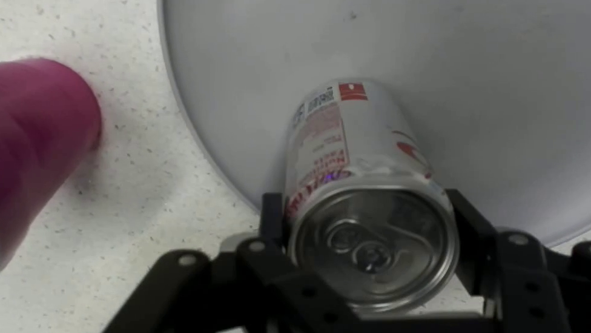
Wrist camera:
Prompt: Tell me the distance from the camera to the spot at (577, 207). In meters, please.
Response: 0.243

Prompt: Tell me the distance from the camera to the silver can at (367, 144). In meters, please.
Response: 0.157

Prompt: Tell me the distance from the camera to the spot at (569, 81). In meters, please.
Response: 0.219

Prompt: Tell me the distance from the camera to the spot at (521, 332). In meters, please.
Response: 0.080

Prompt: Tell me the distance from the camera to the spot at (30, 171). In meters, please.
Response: 0.161

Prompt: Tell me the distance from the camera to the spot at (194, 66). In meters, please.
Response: 0.215

